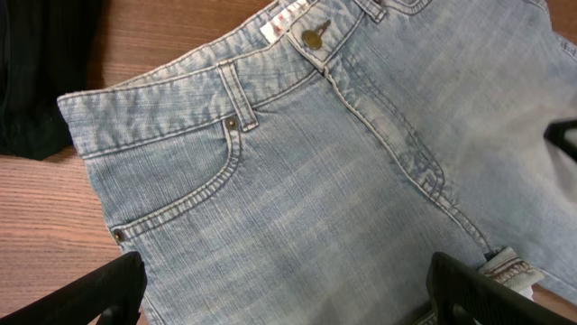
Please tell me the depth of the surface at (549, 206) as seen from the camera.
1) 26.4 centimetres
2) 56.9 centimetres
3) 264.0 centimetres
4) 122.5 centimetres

1

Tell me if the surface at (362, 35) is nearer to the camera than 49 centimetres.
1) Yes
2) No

1

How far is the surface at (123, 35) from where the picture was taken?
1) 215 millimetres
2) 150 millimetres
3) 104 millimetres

1

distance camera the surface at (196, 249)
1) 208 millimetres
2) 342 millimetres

1

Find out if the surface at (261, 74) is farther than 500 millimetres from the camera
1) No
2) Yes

1

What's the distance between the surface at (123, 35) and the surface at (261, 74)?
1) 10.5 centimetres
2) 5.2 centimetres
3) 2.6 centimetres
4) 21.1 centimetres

1

